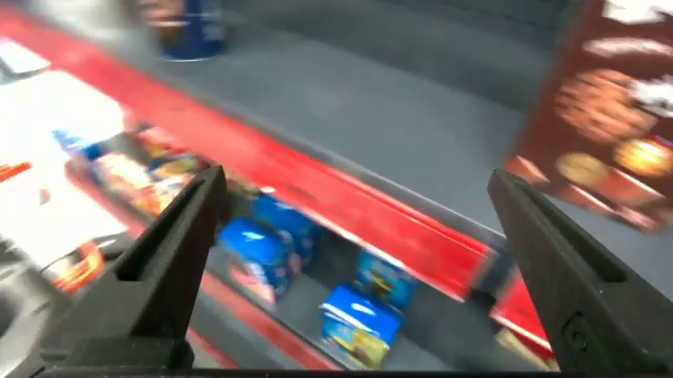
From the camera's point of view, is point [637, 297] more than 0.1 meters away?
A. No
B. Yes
A
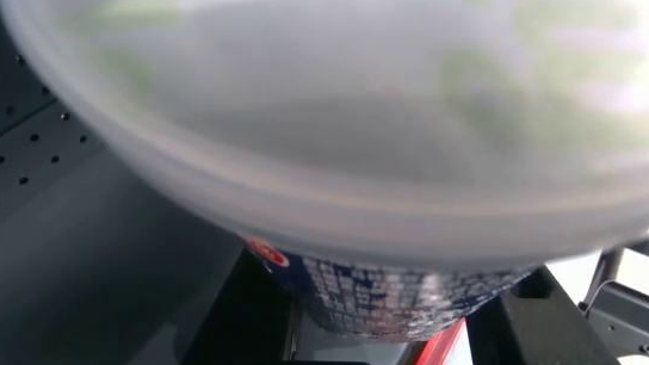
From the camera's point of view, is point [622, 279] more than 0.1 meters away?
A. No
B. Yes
B
